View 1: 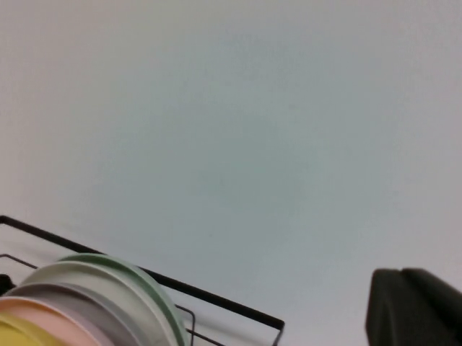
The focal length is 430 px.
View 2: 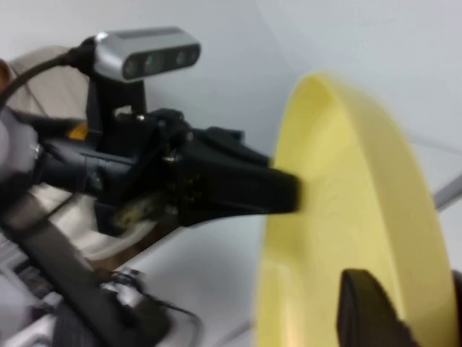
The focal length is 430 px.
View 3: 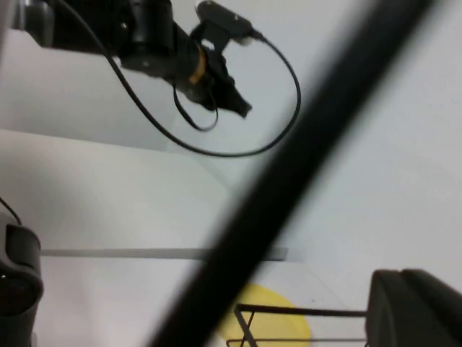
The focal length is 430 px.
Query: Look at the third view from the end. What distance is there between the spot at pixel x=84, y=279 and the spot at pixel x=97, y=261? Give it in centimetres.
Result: 1.5 cm
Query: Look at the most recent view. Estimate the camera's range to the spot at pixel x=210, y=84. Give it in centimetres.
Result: 52.2 cm
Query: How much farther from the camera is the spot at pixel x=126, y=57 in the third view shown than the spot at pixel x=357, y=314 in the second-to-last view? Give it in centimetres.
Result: 34.1 cm
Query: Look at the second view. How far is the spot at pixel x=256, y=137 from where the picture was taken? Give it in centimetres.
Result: 111.0 cm
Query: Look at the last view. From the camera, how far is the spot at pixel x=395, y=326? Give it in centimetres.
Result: 9.1 cm
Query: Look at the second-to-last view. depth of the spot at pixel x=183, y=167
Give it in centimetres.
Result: 28.1 cm
